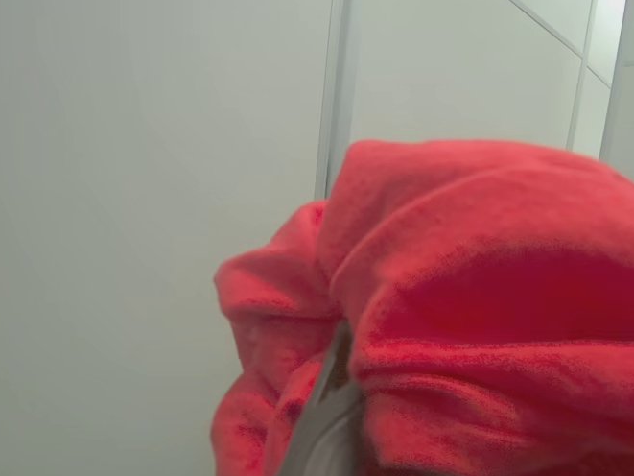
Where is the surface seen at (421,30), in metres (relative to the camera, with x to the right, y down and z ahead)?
(0.209, -0.417, 0.940)

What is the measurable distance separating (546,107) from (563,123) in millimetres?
129

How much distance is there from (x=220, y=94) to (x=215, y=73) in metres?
0.029

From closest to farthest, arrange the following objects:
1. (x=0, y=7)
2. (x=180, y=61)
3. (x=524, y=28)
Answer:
(x=0, y=7), (x=180, y=61), (x=524, y=28)

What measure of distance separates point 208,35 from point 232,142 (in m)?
0.152

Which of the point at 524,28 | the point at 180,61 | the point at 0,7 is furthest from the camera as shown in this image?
the point at 524,28

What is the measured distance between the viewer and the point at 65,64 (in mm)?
584

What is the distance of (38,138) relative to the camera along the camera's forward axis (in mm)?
585

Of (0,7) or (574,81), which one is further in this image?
(574,81)

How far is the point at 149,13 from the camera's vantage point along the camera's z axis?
24.58 inches

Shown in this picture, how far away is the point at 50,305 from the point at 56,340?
4.8 centimetres

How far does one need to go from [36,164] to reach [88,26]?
0.557 feet

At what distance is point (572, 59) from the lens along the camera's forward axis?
1.316 m

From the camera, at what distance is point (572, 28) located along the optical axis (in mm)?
1232

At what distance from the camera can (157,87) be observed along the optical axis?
659mm

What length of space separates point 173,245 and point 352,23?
0.474 meters

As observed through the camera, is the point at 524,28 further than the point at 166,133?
Yes

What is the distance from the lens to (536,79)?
4.012 feet

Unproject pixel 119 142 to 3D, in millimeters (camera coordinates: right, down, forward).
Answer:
(-248, -121, 646)

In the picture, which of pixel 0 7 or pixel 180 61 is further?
pixel 180 61

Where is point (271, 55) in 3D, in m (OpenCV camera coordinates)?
(-0.067, -0.281, 0.757)

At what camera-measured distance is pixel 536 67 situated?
121.5 centimetres

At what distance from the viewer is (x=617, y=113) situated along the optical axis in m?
1.262
